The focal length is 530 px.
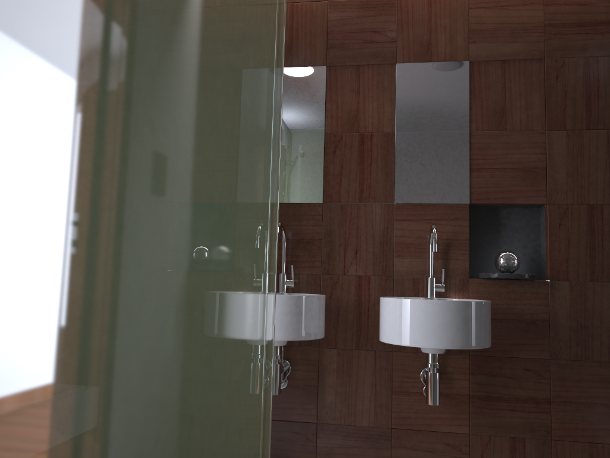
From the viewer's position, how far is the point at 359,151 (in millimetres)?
2363

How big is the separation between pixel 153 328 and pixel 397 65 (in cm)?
219

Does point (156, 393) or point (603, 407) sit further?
point (603, 407)

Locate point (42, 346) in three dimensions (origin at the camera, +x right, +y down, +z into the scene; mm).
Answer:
(-139, 62, 279)

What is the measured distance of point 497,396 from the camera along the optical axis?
2165 millimetres

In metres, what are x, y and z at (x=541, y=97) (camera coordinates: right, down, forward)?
(1.01, -0.56, 2.27)

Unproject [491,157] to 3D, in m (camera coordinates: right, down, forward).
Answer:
(0.80, -0.31, 2.27)

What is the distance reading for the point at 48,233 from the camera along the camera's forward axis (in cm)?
28

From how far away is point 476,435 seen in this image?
216 centimetres

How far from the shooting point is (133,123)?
0.37 m

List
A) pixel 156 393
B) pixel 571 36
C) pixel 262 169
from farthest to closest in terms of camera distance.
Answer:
1. pixel 571 36
2. pixel 262 169
3. pixel 156 393

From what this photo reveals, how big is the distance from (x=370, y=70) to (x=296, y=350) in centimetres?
129

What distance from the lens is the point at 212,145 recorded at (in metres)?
0.54

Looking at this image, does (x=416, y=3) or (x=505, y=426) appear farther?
(x=416, y=3)

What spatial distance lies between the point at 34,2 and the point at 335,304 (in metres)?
2.10

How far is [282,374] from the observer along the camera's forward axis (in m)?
2.30

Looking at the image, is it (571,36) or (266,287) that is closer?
(266,287)

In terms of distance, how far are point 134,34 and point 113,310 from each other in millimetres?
193

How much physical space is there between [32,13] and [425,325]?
5.68 ft

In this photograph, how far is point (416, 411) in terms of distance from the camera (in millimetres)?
2207

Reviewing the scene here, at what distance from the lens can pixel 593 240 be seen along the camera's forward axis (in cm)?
217

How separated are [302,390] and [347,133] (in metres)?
1.15

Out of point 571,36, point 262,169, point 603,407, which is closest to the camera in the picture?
point 262,169
